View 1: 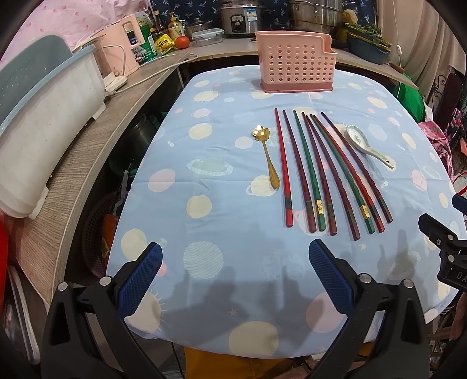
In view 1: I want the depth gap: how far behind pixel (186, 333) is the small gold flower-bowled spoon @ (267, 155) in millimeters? Measured from the camera, the small gold flower-bowled spoon @ (267, 155) sits behind pixel (186, 333) by 118 mm.
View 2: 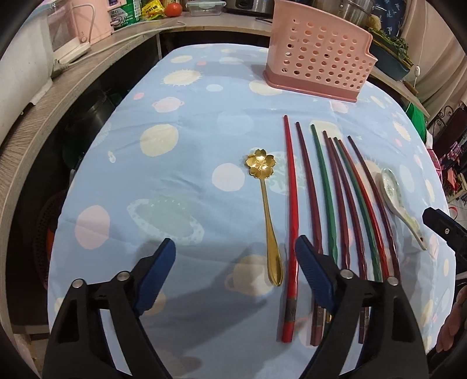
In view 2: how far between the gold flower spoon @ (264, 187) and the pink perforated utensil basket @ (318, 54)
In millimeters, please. Measured in 3D, the distance from the gold flower spoon @ (264, 187) to the pink perforated utensil basket @ (318, 54) is 213 mm.
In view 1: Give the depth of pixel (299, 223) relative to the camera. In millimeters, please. Measured from the camera, pixel (299, 223) is 200 mm away.
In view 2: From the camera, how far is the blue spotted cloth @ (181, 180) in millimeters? In camera coordinates, the blue spotted cloth @ (181, 180) has a depth of 157 mm.
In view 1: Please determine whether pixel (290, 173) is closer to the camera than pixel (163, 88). yes
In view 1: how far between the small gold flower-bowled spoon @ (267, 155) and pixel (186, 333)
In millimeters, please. A string stretched from the small gold flower-bowled spoon @ (267, 155) to pixel (186, 333) would measure 261 mm.
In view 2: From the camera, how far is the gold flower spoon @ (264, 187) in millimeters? Looking through the camera, the gold flower spoon @ (264, 187) is about 160 mm away.
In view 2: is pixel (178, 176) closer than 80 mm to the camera no
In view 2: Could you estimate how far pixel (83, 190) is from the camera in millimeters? The depth of pixel (83, 190) is 144 mm.
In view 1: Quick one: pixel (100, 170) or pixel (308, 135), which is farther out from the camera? Looking at pixel (308, 135) and pixel (100, 170), the one further back is pixel (100, 170).
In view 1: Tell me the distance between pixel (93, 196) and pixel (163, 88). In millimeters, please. Measured in 3D, the distance from pixel (93, 196) to pixel (163, 88) is 478 mm.
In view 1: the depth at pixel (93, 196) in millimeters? The z-distance from the camera to pixel (93, 196) is 498 mm.
